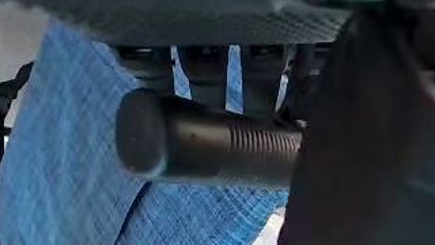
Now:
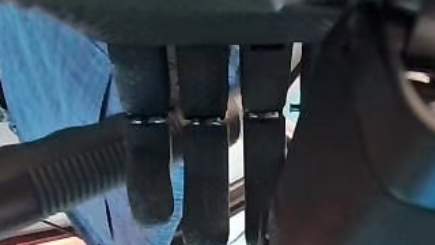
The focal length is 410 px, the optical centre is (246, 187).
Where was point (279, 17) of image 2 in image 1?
on the gripper
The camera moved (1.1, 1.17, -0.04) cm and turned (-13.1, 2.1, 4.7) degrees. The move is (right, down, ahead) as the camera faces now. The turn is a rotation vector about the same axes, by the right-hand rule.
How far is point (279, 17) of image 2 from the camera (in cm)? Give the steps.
Same point in image 1: it moves with the camera, so can't triangulate
Depth by eye ≈ 6.7 cm
